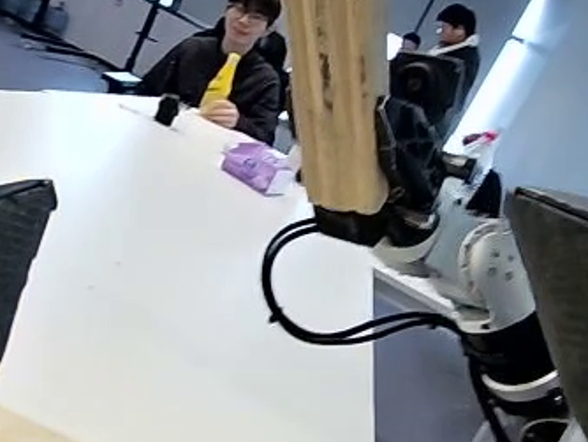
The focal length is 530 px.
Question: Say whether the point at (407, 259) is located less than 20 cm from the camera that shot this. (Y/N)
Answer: N.

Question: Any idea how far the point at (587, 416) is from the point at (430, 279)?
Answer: 30.4 cm.

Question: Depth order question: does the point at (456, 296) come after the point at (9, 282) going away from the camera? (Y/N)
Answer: Y.

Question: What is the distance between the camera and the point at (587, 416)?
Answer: 7.7 cm.

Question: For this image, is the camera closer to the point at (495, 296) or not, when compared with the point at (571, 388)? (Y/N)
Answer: N.

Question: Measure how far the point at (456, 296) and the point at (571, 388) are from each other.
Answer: 30.1 cm.

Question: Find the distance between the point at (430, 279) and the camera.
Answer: 37.5 cm.

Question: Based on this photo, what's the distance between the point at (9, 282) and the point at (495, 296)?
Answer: 32.0 cm.

